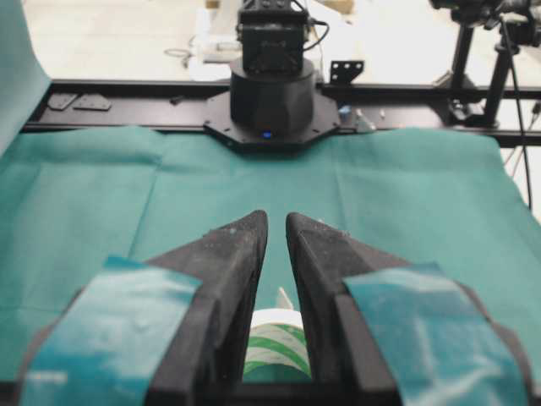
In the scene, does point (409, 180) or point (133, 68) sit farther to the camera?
point (133, 68)

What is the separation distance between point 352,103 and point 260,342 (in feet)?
1.851

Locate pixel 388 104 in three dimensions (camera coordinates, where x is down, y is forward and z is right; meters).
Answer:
(-0.159, 0.903, 0.214)

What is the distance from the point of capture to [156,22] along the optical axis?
3852 mm

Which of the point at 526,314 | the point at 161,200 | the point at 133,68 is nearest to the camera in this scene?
the point at 526,314

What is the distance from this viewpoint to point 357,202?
25.54 inches

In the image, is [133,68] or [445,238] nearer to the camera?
[445,238]

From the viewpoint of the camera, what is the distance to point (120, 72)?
3.009 m

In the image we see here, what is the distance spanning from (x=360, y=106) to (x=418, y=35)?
2722 mm

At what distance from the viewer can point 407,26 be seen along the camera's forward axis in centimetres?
351.4

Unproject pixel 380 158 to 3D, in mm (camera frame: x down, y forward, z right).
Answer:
(-56, 733, 163)

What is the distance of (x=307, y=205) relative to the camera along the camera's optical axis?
2.103 feet

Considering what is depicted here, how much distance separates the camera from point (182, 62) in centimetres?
316.4

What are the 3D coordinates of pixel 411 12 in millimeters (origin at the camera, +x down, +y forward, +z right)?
(-1331, 3816, 1067)

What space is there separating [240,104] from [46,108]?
34.0 cm

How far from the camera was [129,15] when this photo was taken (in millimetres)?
3999

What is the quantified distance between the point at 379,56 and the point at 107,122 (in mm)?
2454

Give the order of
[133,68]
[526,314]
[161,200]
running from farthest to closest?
[133,68] > [161,200] > [526,314]

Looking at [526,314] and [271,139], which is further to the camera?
[271,139]

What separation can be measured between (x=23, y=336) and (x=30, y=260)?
0.354 feet

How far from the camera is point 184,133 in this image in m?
0.790

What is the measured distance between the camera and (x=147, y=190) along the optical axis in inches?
26.30

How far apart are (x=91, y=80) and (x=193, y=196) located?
16.71 inches
